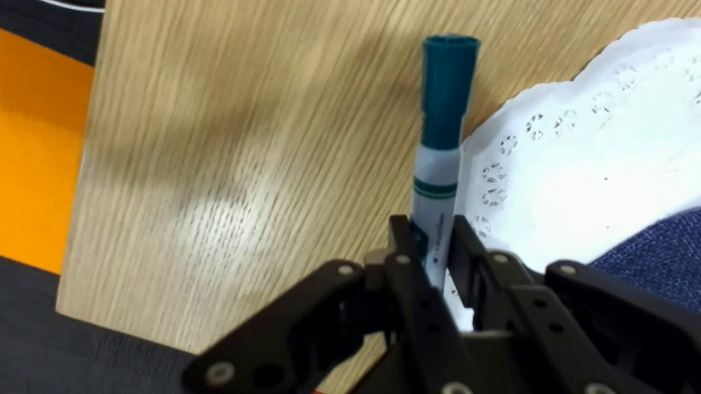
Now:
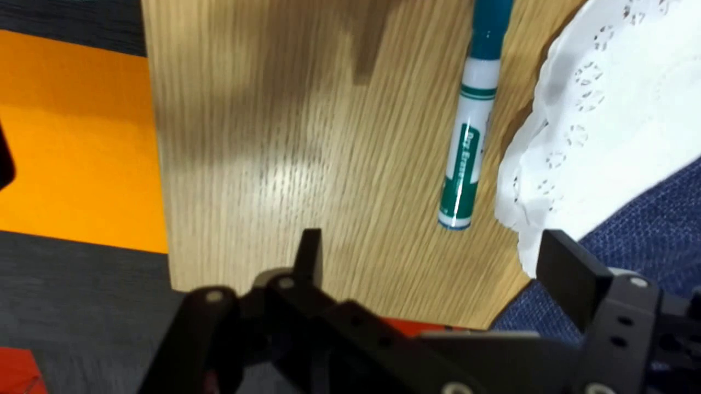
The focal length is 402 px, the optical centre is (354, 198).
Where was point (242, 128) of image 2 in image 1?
[173, 155]
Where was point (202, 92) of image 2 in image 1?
[140, 112]
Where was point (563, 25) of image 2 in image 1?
[476, 126]
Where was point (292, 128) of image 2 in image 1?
[222, 165]
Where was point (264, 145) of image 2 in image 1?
[191, 176]
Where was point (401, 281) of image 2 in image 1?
hidden
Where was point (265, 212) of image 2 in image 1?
[177, 244]
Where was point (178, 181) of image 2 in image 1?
[93, 194]
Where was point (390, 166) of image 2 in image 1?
[311, 221]
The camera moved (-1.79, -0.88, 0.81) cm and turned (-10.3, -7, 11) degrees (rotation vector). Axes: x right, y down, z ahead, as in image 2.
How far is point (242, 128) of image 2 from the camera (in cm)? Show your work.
Same point in image 1: (173, 155)
Lens distortion: small
With the camera's turn undone = (173, 155) rotated by (10.3, 7, -11) degrees = (214, 115)
Parallax in x = 214 − 242 = -28 px
Pixels from centre = 214 − 354 = -140 px
Depth = (focal length × move right − pixels from centre × move ahead) / parallax = (402 × (-1.79) − (-140) × 0.81) / (-28) = (-719.58 − (-113.4)) / (-28) = -606.18 / (-28) = 21.6 cm
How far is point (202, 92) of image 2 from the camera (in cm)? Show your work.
Same point in image 1: (140, 112)
Lens distortion: small
With the camera's turn undone = (140, 112) rotated by (10.3, 7, -11) degrees = (172, 79)
Parallax in x = 172 − 202 = -30 px
Pixels from centre = 172 − 354 = -182 px
Depth = (focal length × move right − pixels from centre × move ahead) / parallax = (402 × (-1.79) − (-182) × 0.81) / (-30) = (-719.58 − (-147.42)) / (-30) = -572.16 / (-30) = 19.1 cm
